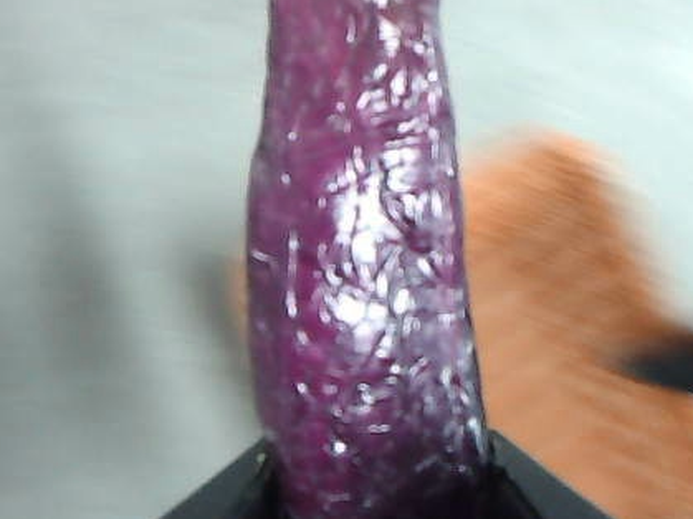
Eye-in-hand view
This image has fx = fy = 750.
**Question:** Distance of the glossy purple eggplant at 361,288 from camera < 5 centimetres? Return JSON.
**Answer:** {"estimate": false}

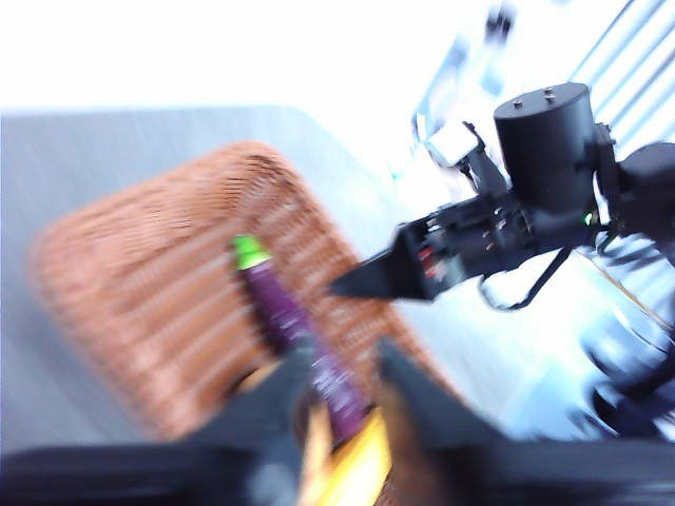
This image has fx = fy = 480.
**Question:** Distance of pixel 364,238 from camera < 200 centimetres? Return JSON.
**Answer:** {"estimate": true}

